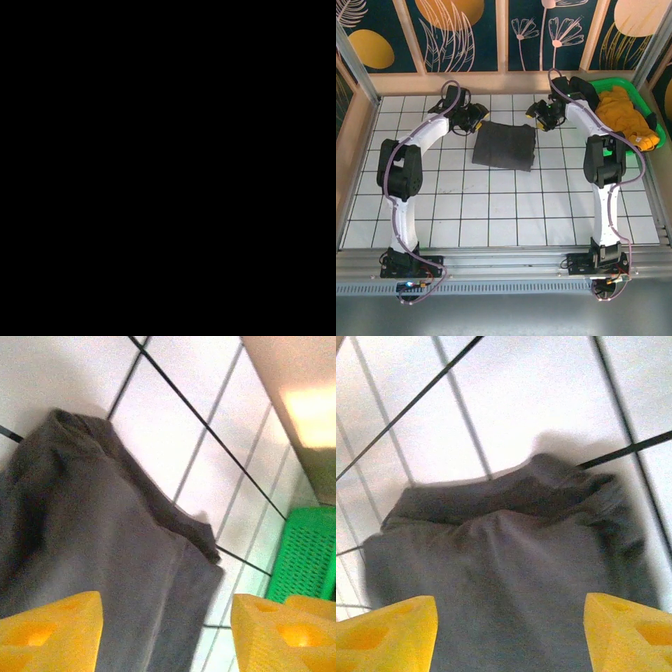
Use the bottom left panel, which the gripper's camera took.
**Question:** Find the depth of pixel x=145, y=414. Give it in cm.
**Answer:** 21.4 cm

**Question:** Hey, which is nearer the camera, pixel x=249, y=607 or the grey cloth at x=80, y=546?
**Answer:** pixel x=249, y=607

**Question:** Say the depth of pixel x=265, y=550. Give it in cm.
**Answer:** 45.6 cm

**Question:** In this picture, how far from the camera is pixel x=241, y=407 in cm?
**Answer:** 31.1 cm

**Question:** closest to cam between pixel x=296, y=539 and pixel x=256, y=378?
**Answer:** pixel x=256, y=378

